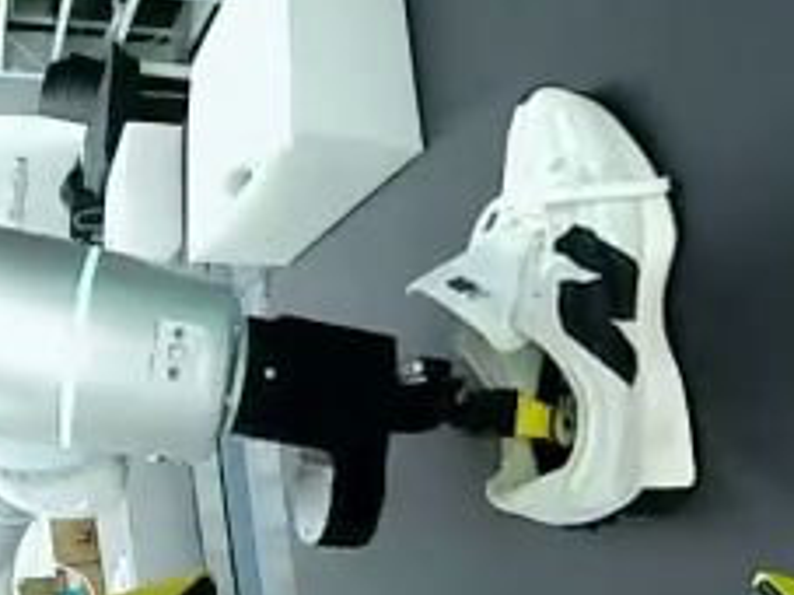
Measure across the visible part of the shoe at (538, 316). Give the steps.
Real size ≈ 13.8 cm
Opposite edges: (463, 346), (668, 267)
Apparent size = √((668 - 463)² + (346 - 267)²) = 220 px
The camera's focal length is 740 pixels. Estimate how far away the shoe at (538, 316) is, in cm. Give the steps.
Distance = focal length × real size / apparent size = 740 × 13.8 / 220 = 46.4 cm
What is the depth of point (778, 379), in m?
0.40
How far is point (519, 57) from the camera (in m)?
0.58
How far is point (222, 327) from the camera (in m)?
0.32
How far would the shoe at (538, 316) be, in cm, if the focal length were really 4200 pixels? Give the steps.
Distance = focal length × real size / apparent size = 4200 × 13.8 / 220 = 263.5 cm
